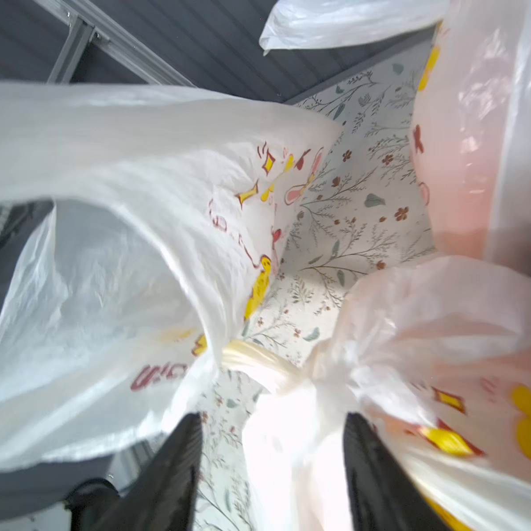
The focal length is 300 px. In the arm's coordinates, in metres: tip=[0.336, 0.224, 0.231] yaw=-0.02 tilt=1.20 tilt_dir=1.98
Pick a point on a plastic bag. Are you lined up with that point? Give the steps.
Plastic bag: pixel (484, 373)
Going straight down, the gripper lands at: (488, 448)
Error right in the picture ~ 0.040 m
Error up in the picture ~ 0.026 m
Picture right, in the arm's axes = (cos(yaw), sin(yaw)) = (cos(-0.02), sin(-0.02)) = (1.000, -0.020)
Picture up, in the arm's axes = (-sin(yaw), cos(yaw)) = (0.020, 1.000)
Move = error right * picture right + error up * picture up = 0.040 * (1.000, -0.020) + 0.026 * (0.020, 1.000) = (0.041, 0.025) m
New position = tip + move = (0.336, 0.224) + (0.041, 0.025) = (0.377, 0.249) m
Length of the move = sqrt(0.041**2 + 0.025**2) = 0.048 m
Lined up (within 0.02 m)? 0.048 >= 0.02, so no
